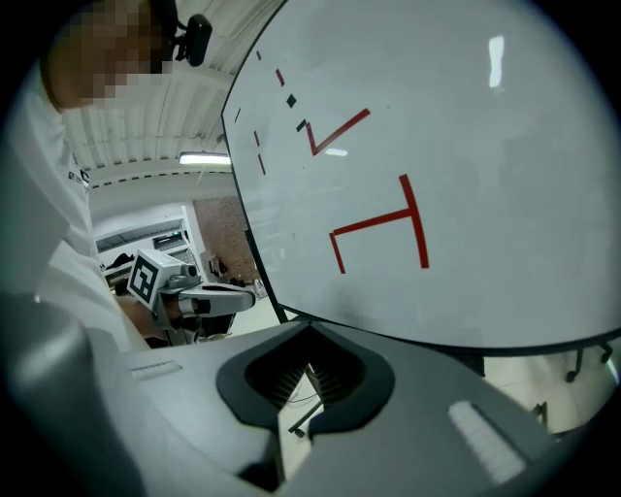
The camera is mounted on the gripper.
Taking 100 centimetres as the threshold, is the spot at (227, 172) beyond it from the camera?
yes
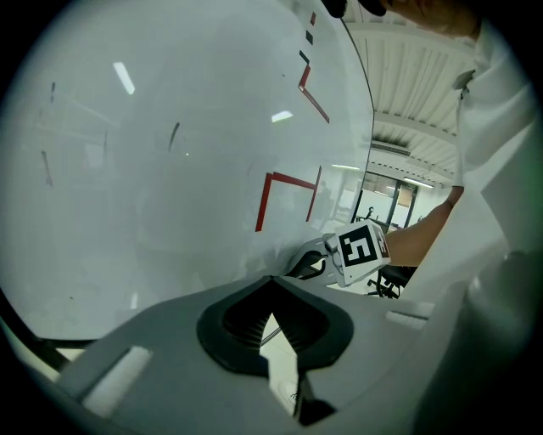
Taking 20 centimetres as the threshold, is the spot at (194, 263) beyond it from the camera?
no
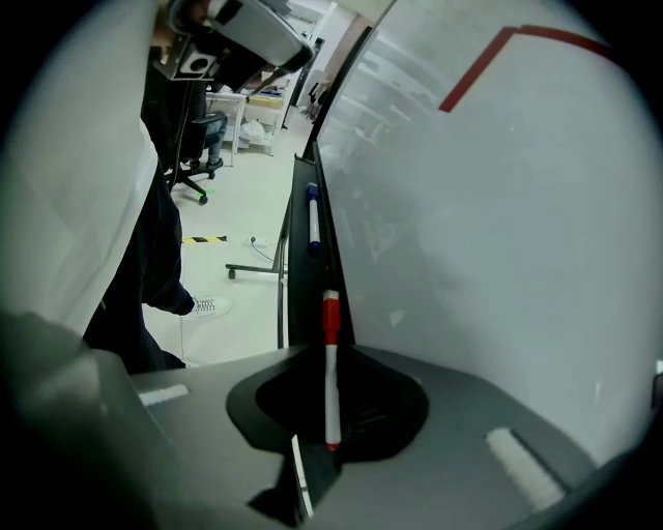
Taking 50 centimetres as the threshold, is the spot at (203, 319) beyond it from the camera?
yes
